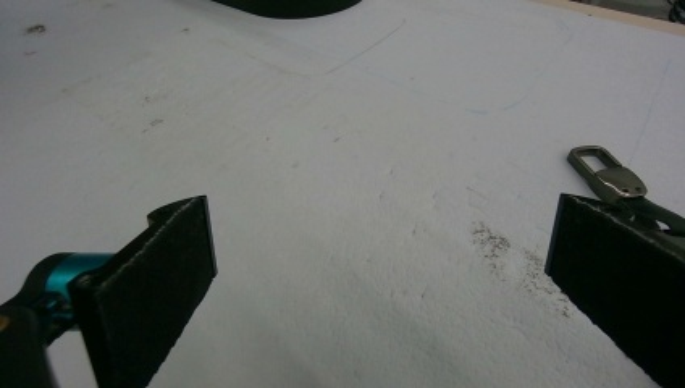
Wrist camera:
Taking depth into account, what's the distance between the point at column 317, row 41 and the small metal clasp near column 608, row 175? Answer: Just about 0.239 m.
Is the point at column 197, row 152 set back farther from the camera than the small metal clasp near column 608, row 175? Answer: yes
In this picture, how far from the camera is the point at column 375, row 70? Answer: I'd say 0.272 m.
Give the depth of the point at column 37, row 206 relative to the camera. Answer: About 0.194 m.
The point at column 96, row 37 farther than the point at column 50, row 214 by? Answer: By about 0.143 m.
